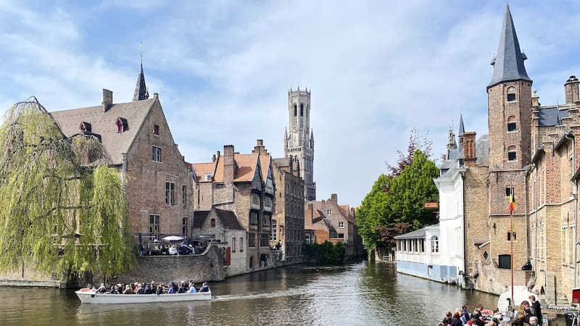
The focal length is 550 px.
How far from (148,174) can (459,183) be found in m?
22.3

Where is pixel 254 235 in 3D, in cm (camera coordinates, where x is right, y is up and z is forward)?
(-337, -692, 5300)

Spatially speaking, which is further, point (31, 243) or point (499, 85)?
point (499, 85)

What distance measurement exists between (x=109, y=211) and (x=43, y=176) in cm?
403

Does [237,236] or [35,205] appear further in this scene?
[237,236]

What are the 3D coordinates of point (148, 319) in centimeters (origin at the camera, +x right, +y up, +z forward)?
(-615, -681, 2409)

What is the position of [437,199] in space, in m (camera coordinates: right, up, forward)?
(15.24, -3.78, 57.06)

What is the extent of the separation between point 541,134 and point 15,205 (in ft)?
90.7

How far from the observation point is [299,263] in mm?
68750

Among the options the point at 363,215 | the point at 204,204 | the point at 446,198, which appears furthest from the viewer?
the point at 363,215

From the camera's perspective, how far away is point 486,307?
87.5ft

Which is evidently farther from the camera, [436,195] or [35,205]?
[436,195]

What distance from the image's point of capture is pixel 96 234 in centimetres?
3069

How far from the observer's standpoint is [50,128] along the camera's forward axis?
2969 centimetres

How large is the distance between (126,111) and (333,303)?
22584 millimetres

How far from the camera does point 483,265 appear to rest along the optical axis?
109 feet

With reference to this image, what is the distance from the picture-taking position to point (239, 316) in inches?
973

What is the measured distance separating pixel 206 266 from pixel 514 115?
75.1ft

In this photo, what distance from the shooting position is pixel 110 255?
3119cm

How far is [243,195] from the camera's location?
51.9 m

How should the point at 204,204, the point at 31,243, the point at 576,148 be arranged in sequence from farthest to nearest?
the point at 204,204, the point at 31,243, the point at 576,148

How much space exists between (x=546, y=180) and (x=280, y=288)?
18.5m

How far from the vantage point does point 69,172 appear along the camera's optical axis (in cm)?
2978
